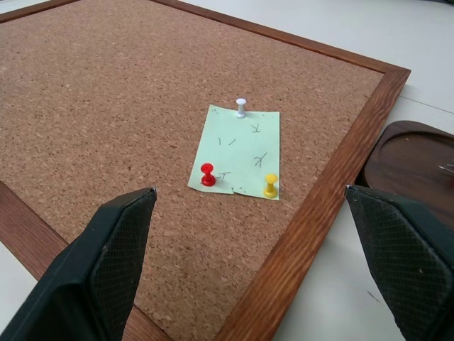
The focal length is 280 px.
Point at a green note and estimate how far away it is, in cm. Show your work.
Pixel: (237, 150)
Opposite edges: (199, 142), (280, 152)
Apparent span = sqrt((280 - 199)^2 + (152 - 142)^2) = 82 px
Real span ≈ 5.1 cm
Distance from the camera = focal length * real span / apparent span = 280 * 5.1 / 82 = 17.4 cm
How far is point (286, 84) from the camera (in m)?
0.227
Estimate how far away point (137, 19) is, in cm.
30.8
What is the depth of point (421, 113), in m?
0.232
